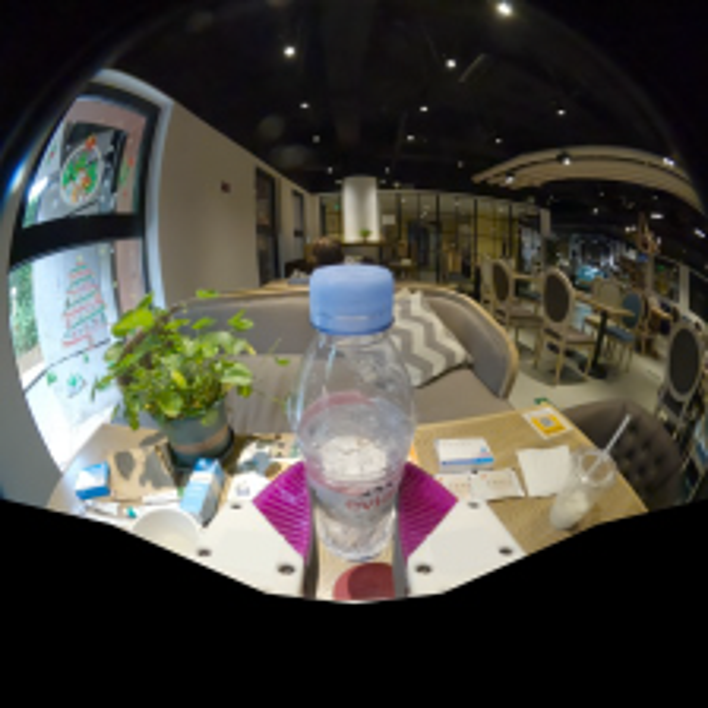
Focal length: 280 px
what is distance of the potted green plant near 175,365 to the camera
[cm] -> About 33 cm.
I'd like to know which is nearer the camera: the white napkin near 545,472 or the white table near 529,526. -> The white table.
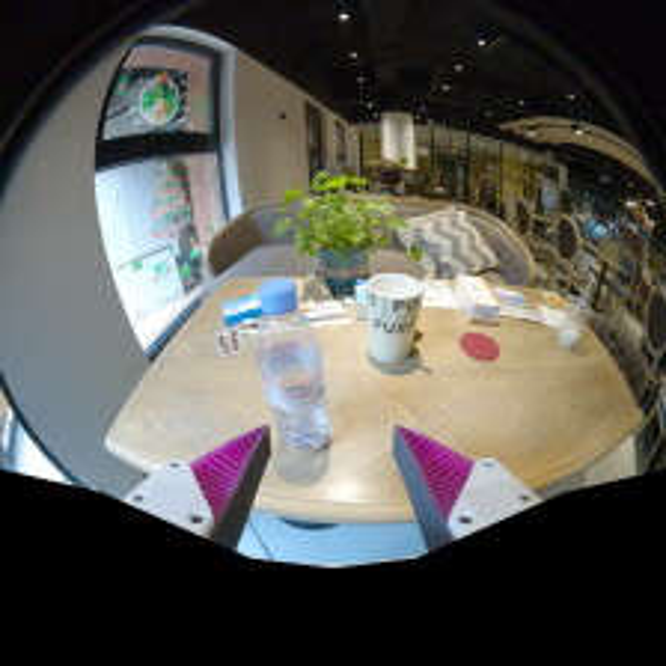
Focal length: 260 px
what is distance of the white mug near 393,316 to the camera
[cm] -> About 38 cm.
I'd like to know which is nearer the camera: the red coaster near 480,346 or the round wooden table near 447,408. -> The round wooden table.
